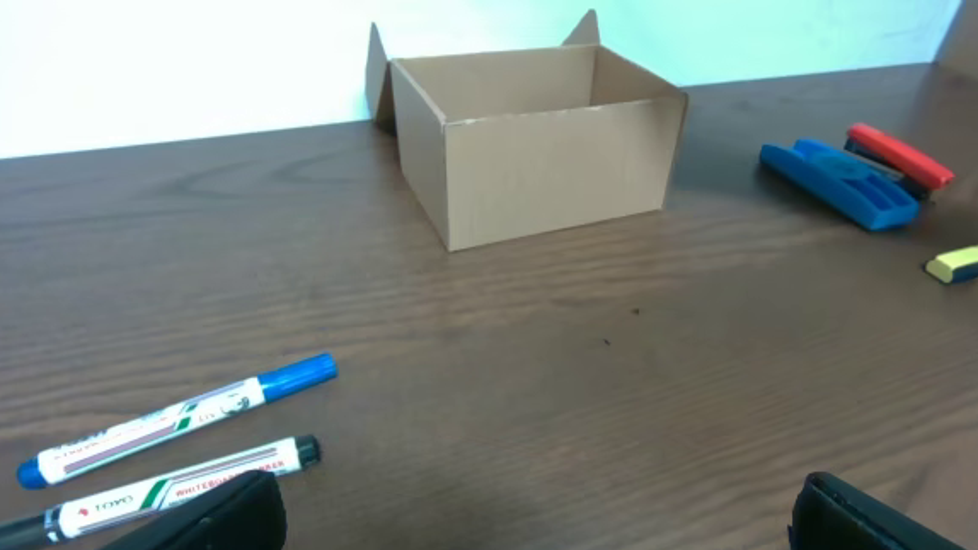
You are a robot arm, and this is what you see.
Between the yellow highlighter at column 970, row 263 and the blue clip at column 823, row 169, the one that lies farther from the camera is the blue clip.
